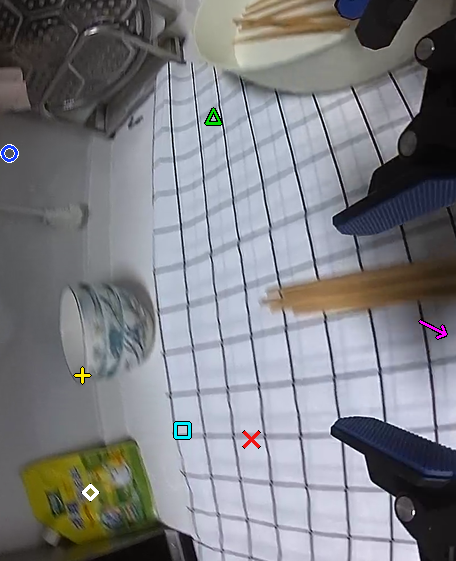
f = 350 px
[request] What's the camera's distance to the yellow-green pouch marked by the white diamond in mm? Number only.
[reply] 383
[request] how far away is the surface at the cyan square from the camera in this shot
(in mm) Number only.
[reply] 358
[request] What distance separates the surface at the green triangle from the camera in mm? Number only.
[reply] 401
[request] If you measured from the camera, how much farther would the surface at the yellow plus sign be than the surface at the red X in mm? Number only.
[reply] 86
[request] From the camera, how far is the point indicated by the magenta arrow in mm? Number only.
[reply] 203
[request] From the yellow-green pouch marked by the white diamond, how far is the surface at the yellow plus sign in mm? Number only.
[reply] 168
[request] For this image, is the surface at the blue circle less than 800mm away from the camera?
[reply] Yes
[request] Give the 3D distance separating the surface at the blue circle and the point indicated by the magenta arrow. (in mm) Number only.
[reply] 626
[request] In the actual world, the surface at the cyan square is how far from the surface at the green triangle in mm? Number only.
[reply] 376
